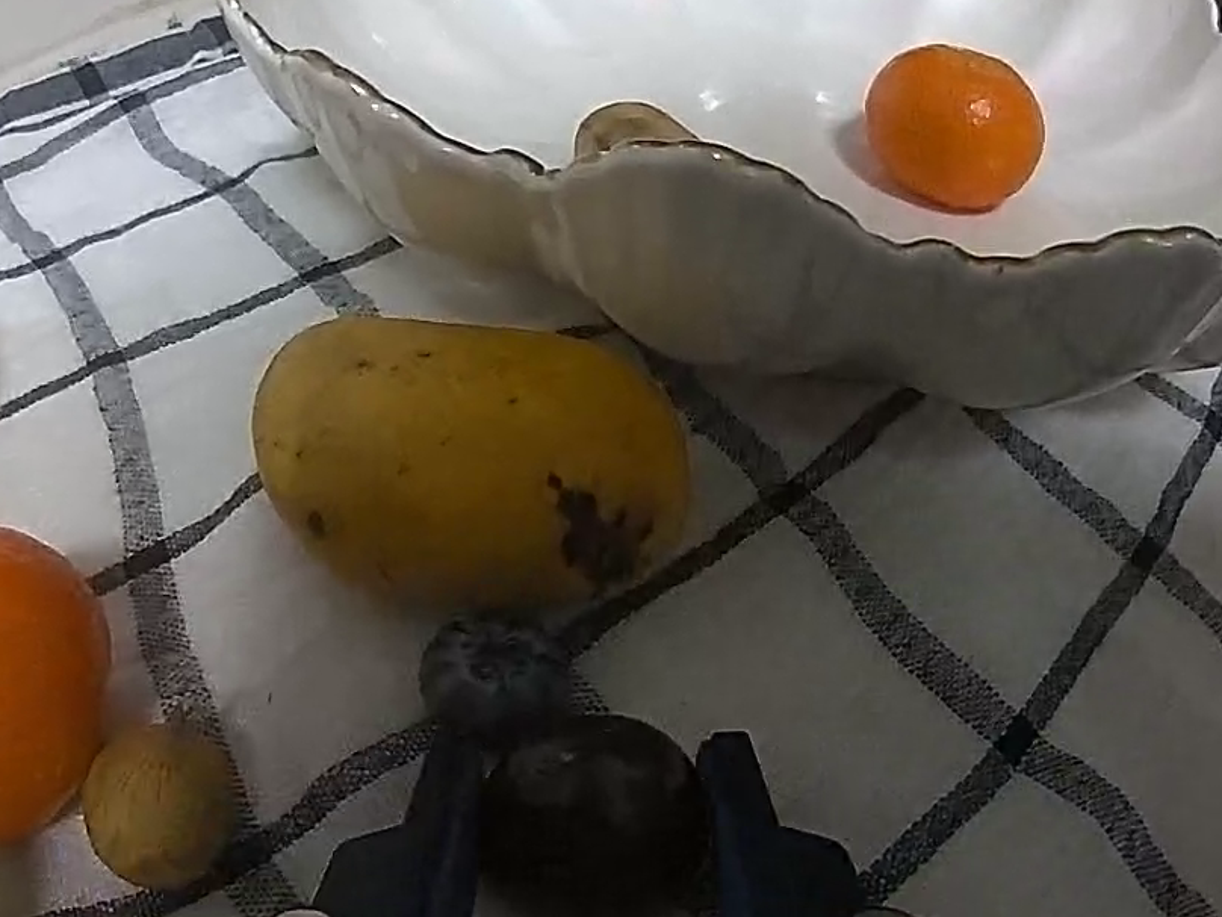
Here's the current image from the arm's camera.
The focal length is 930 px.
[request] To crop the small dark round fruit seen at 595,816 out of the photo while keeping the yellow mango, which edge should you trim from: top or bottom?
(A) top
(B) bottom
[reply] B
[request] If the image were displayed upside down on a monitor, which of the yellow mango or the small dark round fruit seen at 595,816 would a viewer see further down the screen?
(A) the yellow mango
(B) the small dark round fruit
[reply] A
